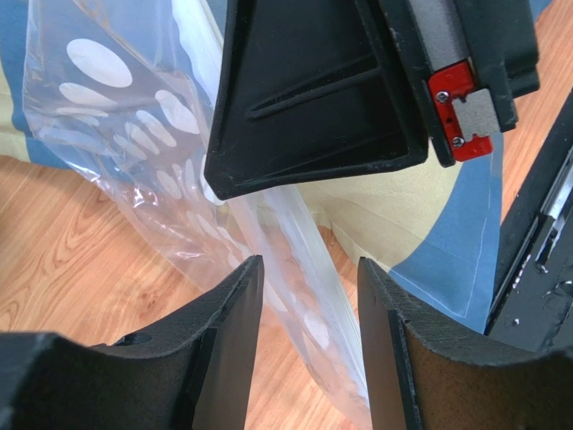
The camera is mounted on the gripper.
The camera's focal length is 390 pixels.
[request] What's the z-distance of pixel column 37, row 349 from the camera, in inches? Return JSON.
[reply] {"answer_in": 1.4}
[request] Pixel column 145, row 332 — depth, in inches? Return JSON.
[reply] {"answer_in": 3.1}
[request] Pixel column 505, row 322 to pixel column 37, row 349, how far, in inches? Return JSON.
[reply] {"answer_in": 17.3}
[request] Judging from the image, how far is pixel column 270, row 57 from pixel column 22, row 284, in inches? Return JSON.
[reply] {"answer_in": 16.0}
[request] Say which is nearer to the lens: pixel column 270, row 57 or pixel column 505, row 322. Return JSON.
[reply] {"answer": "pixel column 270, row 57"}
